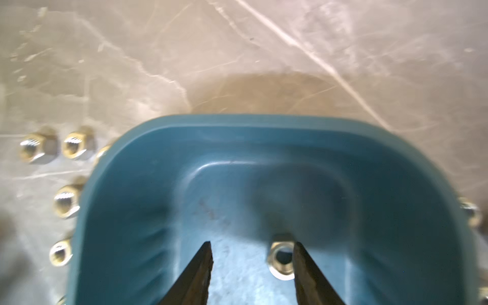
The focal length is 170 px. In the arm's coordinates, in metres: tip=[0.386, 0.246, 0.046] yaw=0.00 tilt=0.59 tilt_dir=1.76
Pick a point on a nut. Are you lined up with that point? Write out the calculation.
Nut: at (281, 260)
Where the gripper would land: (256, 229)
Offset right in the picture ≈ 0.019 m
Offset up in the picture ≈ -0.020 m
Picture right, in the arm's axes = (cos(yaw), sin(yaw)) = (cos(0.00), sin(0.00)) = (1.000, 0.000)
Picture up, in the arm's axes = (-sin(yaw), cos(yaw)) = (0.000, 1.000)
Move = offset right * picture right + offset up * picture up = 0.019 * (1.000, 0.000) + (-0.020) * (0.000, 1.000) = (0.019, -0.020) m
Target = tip + move = (0.386, 0.246) + (0.019, -0.020) = (0.405, 0.226) m
Length of the move = sqrt(0.019^2 + (-0.020)^2) = 0.028 m
Lined up (within 0.02 m)? 0.028 >= 0.02, so no
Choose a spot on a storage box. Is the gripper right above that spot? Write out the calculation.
Storage box: at (238, 121)
Where the gripper would land: (256, 229)
Offset right in the picture ≈ -0.003 m
Offset up in the picture ≈ 0.061 m
Picture right, in the arm's axes = (cos(yaw), sin(yaw)) = (cos(0.00), sin(0.00)) = (1.000, 0.000)
Picture up, in the arm's axes = (-sin(yaw), cos(yaw)) = (0.000, 1.000)
Move = offset right * picture right + offset up * picture up = -0.003 * (1.000, 0.000) + 0.061 * (0.000, 1.000) = (-0.003, 0.061) m
Target = tip + move = (0.386, 0.246) + (-0.003, 0.061) = (0.383, 0.307) m
Length of the move = sqrt((-0.003)^2 + 0.061^2) = 0.061 m
Lined up (within 0.02 m)? 0.061 >= 0.02, so no
